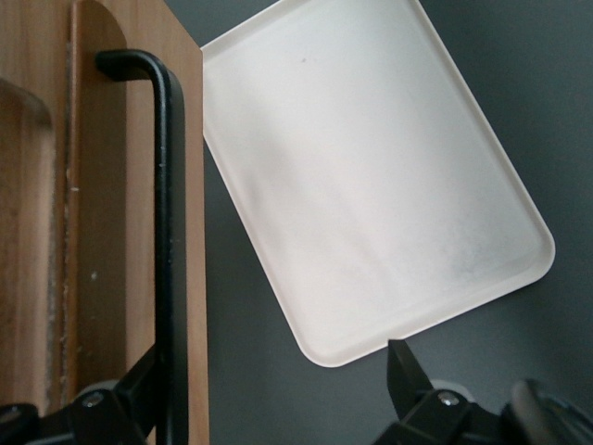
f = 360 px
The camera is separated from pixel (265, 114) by 0.393 metres.
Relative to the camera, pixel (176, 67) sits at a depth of 0.195 metres.
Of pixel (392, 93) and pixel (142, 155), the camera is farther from pixel (392, 93).
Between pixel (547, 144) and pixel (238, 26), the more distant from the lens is pixel (238, 26).
